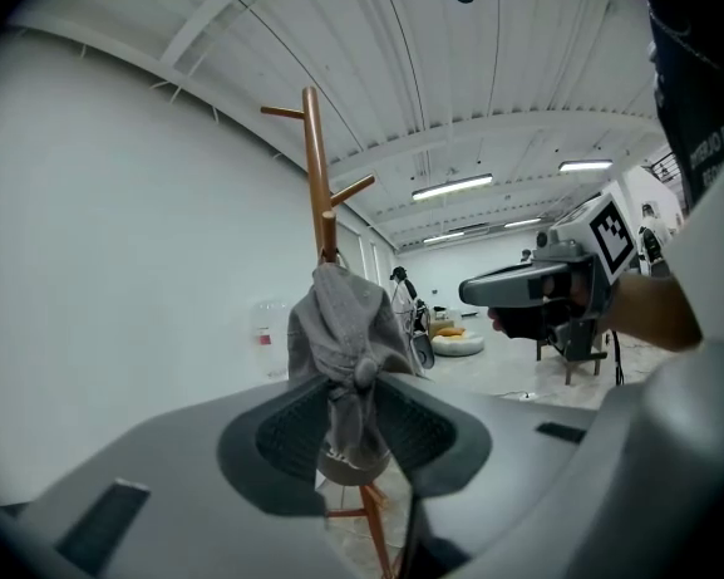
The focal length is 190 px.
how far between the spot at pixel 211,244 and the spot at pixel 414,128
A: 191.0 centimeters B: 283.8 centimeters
A
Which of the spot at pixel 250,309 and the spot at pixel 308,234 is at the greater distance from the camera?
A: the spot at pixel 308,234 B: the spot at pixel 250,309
A
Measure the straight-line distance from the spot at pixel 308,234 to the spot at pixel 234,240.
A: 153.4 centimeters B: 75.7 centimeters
B
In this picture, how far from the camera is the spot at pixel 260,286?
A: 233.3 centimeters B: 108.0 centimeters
B
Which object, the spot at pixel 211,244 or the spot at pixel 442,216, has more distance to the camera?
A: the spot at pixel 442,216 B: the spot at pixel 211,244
A
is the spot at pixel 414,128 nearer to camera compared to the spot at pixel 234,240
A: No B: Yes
A
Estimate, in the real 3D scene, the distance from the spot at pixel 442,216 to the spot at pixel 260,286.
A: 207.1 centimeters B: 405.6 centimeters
B
